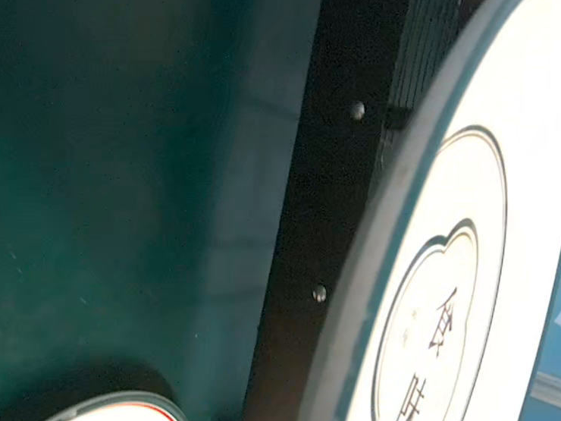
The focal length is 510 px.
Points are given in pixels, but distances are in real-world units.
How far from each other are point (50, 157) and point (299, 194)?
0.453ft

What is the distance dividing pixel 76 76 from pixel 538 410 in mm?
1028

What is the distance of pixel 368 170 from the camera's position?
27.4cm

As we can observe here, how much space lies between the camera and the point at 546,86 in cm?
15.5

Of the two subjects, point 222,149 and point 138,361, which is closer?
point 138,361

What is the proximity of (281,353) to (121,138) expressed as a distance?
0.145 metres

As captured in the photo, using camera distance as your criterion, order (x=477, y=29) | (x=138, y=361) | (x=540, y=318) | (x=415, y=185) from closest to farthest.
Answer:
(x=415, y=185), (x=477, y=29), (x=540, y=318), (x=138, y=361)

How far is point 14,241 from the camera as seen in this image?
18.7cm

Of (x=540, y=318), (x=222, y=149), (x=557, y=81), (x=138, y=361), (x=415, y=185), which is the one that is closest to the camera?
(x=415, y=185)

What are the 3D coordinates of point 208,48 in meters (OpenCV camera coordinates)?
(-0.036, -0.070, 0.256)

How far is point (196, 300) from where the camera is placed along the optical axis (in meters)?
0.288

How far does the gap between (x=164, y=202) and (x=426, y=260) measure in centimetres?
15.3

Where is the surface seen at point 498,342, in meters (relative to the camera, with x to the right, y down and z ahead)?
(0.085, 0.049, 0.196)

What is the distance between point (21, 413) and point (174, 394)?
0.326ft

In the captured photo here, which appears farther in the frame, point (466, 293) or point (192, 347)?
point (192, 347)

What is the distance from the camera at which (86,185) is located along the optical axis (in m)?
0.210

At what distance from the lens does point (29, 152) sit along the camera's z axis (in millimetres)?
187

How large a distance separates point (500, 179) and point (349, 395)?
0.113m

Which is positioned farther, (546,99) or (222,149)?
(222,149)

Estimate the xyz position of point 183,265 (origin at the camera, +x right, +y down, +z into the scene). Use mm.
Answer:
(-53, 29, 272)

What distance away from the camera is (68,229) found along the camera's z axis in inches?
8.12

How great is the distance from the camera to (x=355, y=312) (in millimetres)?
71

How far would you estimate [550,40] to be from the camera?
0.464ft
